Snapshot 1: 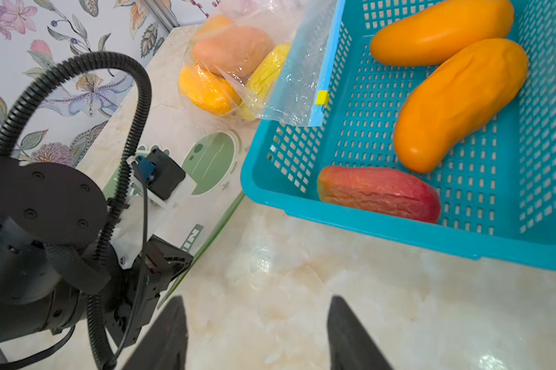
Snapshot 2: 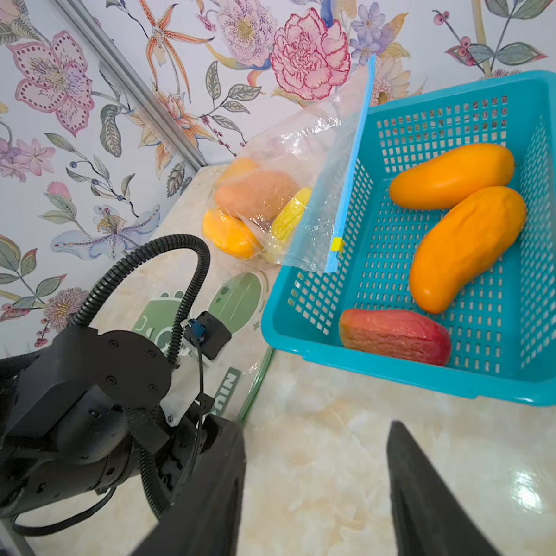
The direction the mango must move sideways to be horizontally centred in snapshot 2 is left.
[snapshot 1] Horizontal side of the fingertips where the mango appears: right
